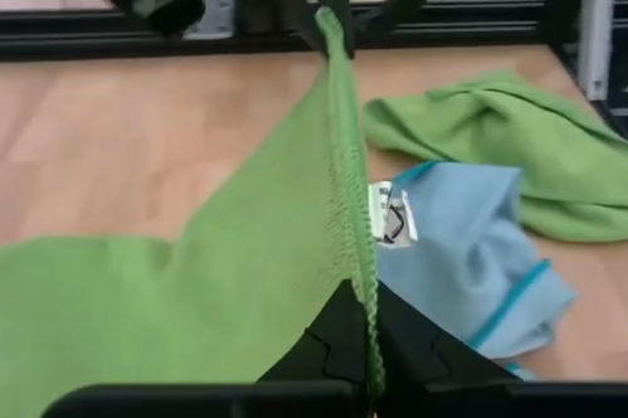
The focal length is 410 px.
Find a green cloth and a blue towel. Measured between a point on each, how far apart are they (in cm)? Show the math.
Green cloth: at (491, 121), depth ~ 37.0 cm
Blue towel: at (471, 276), depth ~ 26.3 cm
Difference across the image ~ 14.1 cm
Depth difference = 37.0 - 26.3 = 10.7 cm
Total distance = sqrt(difference across the image**2 + depth difference**2) = sqrt(14.1**2 + 10.7**2) = 17.7 cm
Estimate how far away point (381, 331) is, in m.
0.080
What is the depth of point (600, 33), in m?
0.444
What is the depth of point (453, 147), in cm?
37.2
